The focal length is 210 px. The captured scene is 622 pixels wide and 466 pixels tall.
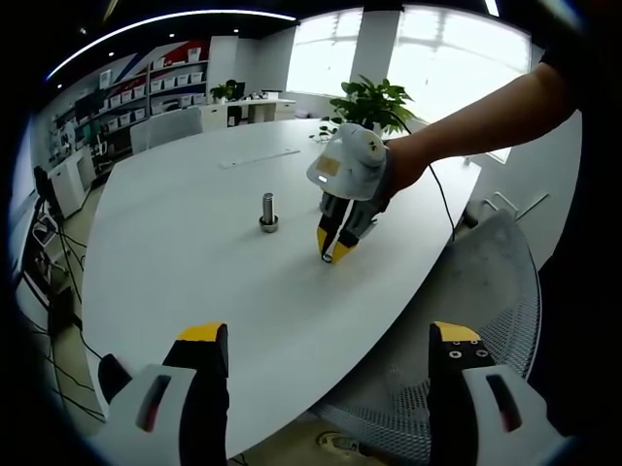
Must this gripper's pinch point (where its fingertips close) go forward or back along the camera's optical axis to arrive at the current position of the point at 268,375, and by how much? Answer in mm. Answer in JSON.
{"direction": "forward", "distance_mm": 63}

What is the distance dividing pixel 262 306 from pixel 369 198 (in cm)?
18.2

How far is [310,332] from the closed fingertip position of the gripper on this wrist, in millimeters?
124

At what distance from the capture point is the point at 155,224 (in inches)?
12.57

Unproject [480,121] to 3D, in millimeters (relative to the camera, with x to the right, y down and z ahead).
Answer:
(208, -152, 176)

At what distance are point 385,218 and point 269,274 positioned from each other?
278 millimetres

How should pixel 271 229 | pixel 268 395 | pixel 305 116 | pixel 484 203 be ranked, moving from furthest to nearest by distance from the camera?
pixel 305 116, pixel 484 203, pixel 271 229, pixel 268 395

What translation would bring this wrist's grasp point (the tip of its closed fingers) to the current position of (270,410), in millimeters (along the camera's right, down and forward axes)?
(-55, 115, 32)

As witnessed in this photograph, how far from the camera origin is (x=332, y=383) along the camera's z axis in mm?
180

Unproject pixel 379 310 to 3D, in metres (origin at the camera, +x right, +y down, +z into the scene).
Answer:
(0.079, 0.099, 0.260)

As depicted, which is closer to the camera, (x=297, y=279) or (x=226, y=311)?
(x=226, y=311)

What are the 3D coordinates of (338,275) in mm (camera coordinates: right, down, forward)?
(25, 55, 300)

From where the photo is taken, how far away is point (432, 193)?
607 millimetres

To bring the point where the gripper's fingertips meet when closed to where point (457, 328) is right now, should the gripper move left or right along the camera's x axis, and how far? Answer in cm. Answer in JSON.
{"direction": "right", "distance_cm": 7.2}

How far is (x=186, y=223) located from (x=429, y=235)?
50.6 centimetres

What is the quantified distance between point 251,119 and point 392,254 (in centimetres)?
315.3

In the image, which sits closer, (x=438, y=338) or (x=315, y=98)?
(x=438, y=338)

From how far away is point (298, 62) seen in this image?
282.1 centimetres

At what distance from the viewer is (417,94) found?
193.8 centimetres

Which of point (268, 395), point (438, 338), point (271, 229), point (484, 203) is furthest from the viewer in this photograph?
point (484, 203)

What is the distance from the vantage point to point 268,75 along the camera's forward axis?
3271 millimetres

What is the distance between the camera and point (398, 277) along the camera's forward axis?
310 millimetres

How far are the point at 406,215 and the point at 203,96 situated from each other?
4509mm

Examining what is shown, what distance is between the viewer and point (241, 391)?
0.157 m

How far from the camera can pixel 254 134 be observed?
2.862ft

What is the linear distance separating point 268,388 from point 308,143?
0.854 metres
